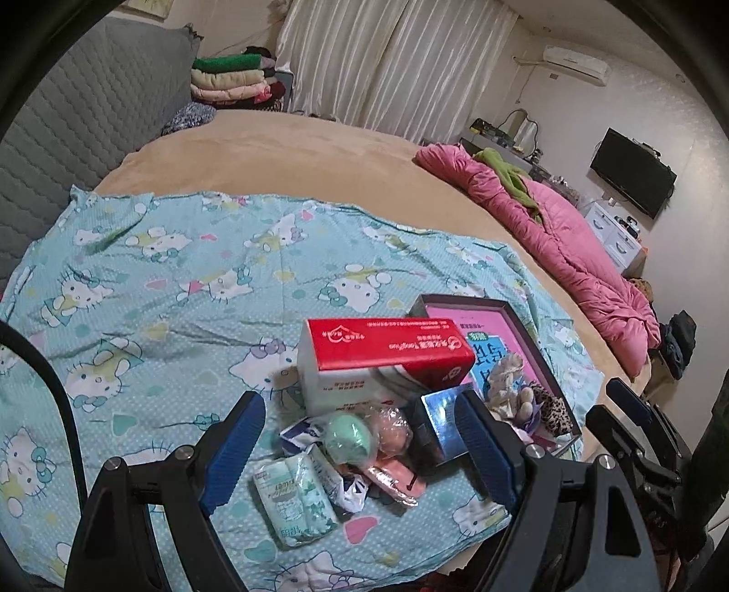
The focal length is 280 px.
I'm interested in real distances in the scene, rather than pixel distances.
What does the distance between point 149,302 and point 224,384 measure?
0.16 meters

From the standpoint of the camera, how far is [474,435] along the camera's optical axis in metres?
0.09

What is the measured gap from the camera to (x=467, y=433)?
0.10 meters

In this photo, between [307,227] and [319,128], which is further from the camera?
[319,128]

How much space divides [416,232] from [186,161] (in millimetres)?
672

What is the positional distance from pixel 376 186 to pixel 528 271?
512 mm

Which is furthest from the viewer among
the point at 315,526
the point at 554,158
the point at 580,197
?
the point at 554,158

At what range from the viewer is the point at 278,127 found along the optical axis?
40.30 inches

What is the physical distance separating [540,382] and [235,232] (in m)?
0.61

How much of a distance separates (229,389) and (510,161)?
3047mm

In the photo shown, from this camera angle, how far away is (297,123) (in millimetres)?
1168

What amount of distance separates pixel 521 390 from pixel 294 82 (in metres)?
2.79

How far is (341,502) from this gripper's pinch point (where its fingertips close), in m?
0.14

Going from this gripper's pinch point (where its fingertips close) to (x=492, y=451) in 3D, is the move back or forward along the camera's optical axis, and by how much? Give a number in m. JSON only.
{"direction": "back", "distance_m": 0.052}

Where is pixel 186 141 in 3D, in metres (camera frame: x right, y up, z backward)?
(-0.621, 0.625, -0.695)

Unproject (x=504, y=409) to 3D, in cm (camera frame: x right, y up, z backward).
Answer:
(17.2, -11.0, -29.4)

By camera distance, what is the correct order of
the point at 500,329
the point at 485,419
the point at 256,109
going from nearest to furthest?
the point at 485,419 < the point at 500,329 < the point at 256,109

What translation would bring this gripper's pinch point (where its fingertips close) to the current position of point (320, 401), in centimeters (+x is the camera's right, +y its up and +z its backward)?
(-4.0, -4.4, -12.6)

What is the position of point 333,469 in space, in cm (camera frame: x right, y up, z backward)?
(-2.6, -13.6, -22.6)

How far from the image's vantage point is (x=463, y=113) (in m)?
2.44

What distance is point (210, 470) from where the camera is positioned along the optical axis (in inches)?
2.57

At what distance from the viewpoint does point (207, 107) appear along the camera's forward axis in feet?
3.30

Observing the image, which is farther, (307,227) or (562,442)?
(307,227)

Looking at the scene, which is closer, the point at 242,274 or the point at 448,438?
the point at 448,438

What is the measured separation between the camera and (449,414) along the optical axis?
26.4 cm

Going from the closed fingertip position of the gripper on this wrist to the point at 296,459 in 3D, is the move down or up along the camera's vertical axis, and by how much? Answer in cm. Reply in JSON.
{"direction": "down", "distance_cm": 8.6}

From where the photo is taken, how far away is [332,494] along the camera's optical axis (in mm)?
213
